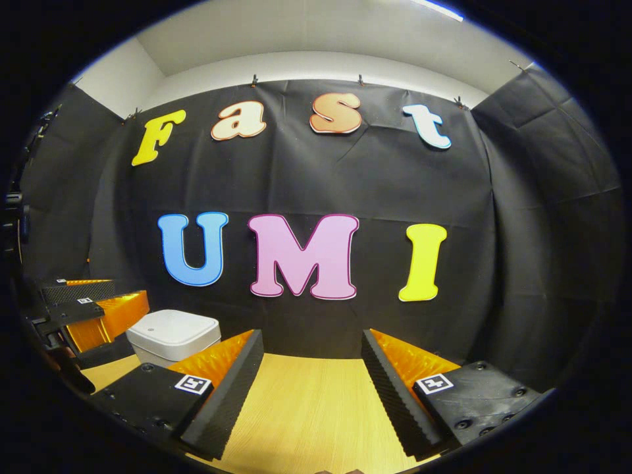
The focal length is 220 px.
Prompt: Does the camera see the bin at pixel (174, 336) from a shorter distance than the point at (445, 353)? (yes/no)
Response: Yes

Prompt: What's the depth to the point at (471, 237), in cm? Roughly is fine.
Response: 65 cm

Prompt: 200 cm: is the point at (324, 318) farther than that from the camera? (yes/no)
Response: No

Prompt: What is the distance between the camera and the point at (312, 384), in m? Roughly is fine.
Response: 0.53 m

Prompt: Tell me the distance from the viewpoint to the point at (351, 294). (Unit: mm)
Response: 672 mm

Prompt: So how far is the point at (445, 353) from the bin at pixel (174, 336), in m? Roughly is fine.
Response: 1.01 m

